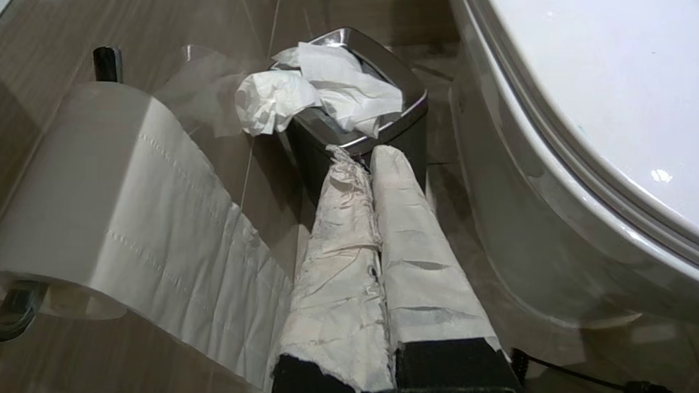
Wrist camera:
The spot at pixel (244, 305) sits 12.9 in from the camera.
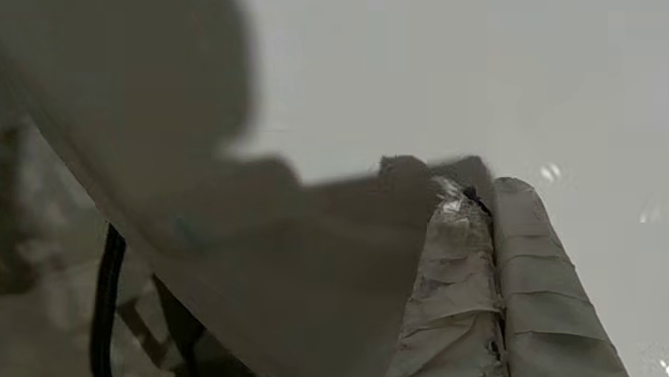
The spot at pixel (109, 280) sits 32.6 in from the camera.
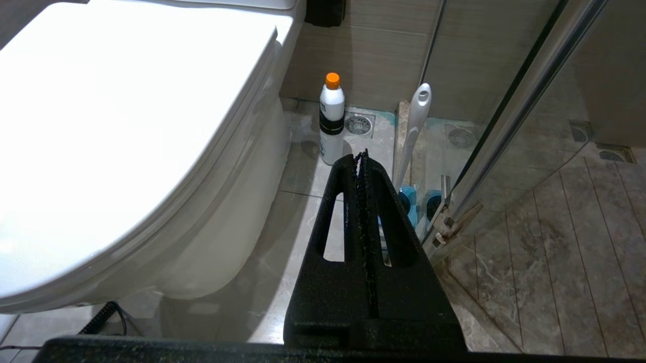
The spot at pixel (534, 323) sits 27.2 in from the camera.
